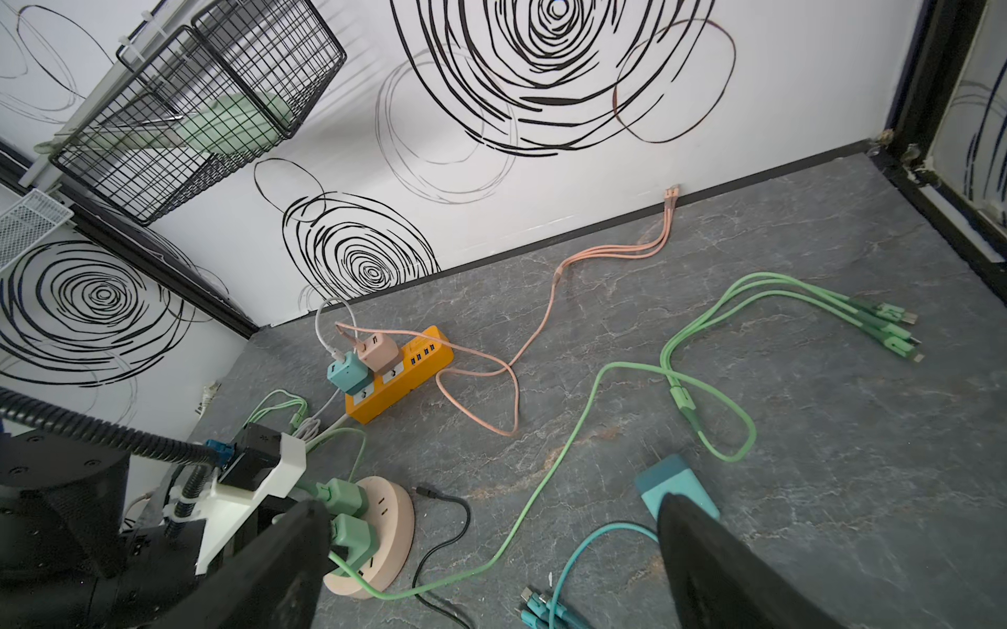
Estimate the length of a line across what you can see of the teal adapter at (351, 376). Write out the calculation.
True size ≈ 5.0 cm
Edges: (337, 360), (362, 389)
Apparent size = √((362 - 337)² + (389 - 360)²) = 38 px
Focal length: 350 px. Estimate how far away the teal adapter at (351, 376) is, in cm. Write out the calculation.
Distance from the camera = focal length · true size / apparent size = 350 · 5.0 / 38 = 46.1 cm
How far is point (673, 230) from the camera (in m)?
0.430
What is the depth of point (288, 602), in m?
0.077
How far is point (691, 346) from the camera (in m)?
0.341
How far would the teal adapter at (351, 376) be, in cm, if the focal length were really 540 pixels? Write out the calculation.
Distance from the camera = focal length · true size / apparent size = 540 · 5.0 / 38 = 71.1 cm
